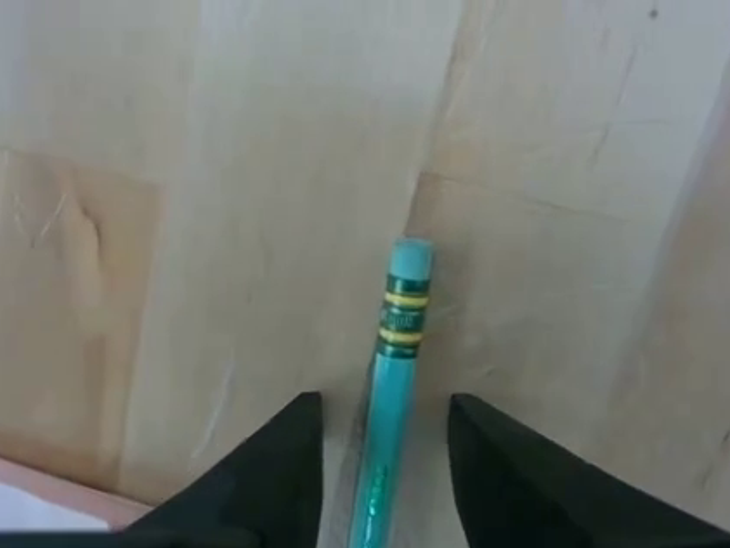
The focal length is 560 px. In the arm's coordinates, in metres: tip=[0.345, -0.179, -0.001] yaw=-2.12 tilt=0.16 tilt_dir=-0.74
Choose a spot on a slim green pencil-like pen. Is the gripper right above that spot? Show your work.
Slim green pencil-like pen: at (384, 453)
Spot straight below the gripper: (386, 415)
Offset right in the picture ≈ -0.001 m
Offset up in the picture ≈ -0.008 m
Picture right, in the arm's axes = (cos(yaw), sin(yaw)) = (cos(-2.12), sin(-2.12)) = (-0.522, -0.853)
Picture up, in the arm's axes = (-sin(yaw), cos(yaw)) = (0.853, -0.522)
Move = offset right · picture right + offset up · picture up = -0.001 · (-0.522, -0.853) + (-0.008) · (0.853, -0.522) = (-0.006, 0.005) m
New position = tip + move = (0.345, -0.179) + (-0.006, 0.005) = (0.339, -0.174) m
Length of the move = √((-0.006)² + 0.005²) = 0.008 m
Lined up (within 0.02 m)? 0.008 < 0.02, so yes
